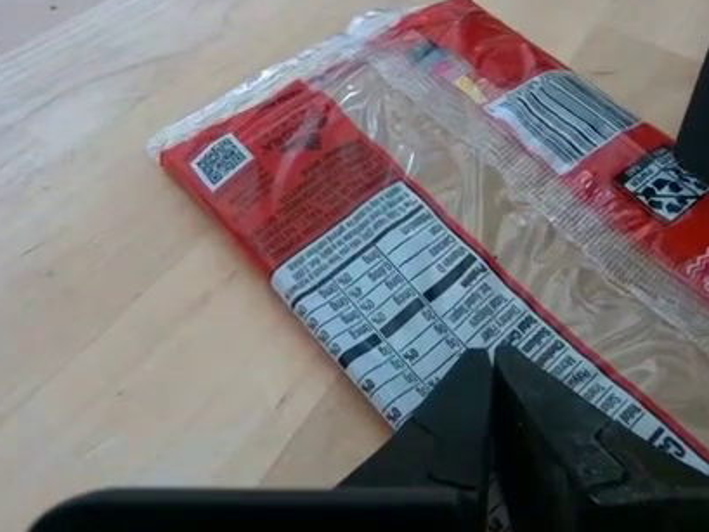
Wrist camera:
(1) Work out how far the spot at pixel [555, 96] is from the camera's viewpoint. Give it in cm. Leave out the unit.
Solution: 13.0
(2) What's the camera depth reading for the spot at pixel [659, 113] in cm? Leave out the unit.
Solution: 13.2
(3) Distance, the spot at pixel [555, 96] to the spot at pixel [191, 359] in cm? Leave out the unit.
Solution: 9.9
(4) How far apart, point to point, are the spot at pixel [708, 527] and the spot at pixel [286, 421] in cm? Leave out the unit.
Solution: 7.0
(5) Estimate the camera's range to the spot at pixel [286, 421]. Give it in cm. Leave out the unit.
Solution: 9.3
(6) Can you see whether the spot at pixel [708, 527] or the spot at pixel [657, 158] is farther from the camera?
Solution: spot at pixel [657, 158]
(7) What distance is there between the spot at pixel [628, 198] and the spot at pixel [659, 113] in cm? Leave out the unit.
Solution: 3.5
